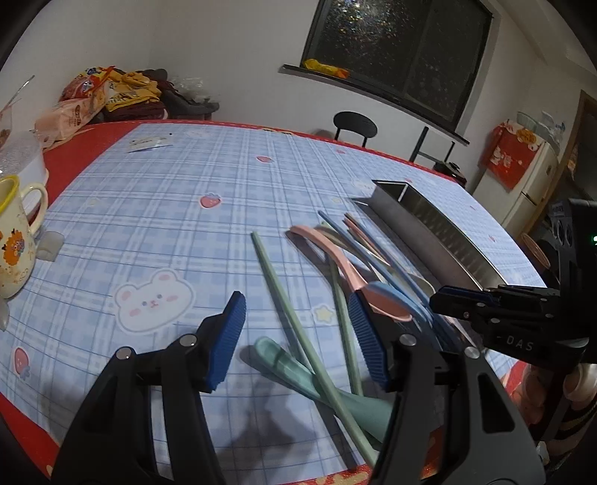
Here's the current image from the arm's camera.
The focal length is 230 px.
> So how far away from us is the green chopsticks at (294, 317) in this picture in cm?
16.2 centimeters
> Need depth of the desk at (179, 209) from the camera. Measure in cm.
22.7 centimeters
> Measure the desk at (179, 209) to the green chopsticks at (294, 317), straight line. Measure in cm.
17.0 centimeters
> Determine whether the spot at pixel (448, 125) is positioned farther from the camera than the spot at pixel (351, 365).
Yes
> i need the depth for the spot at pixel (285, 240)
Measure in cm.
23.4 centimeters
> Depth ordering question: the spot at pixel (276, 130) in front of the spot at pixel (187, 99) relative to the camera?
Yes
